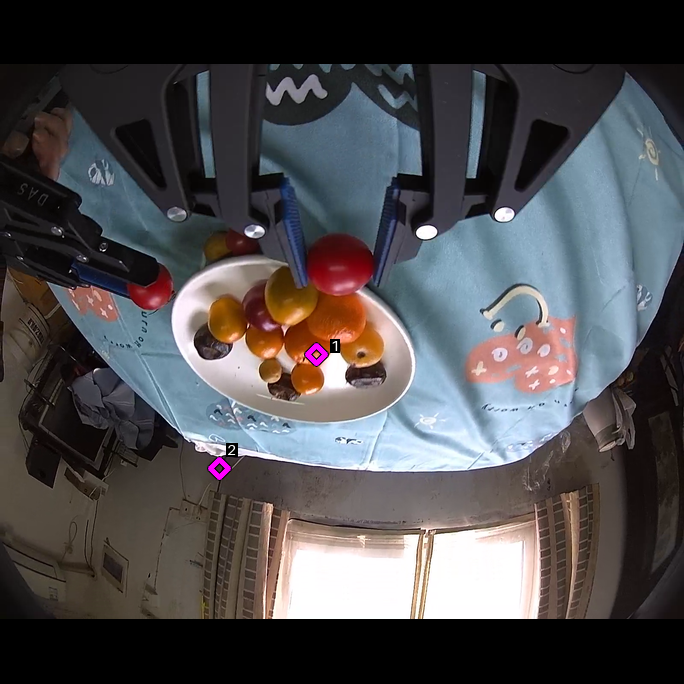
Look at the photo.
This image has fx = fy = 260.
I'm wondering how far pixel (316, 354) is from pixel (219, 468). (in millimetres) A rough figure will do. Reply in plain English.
Estimated: 1116 millimetres.
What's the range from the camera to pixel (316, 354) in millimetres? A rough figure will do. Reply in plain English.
About 232 millimetres.
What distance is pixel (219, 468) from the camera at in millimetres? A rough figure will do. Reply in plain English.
Depth: 1036 millimetres.
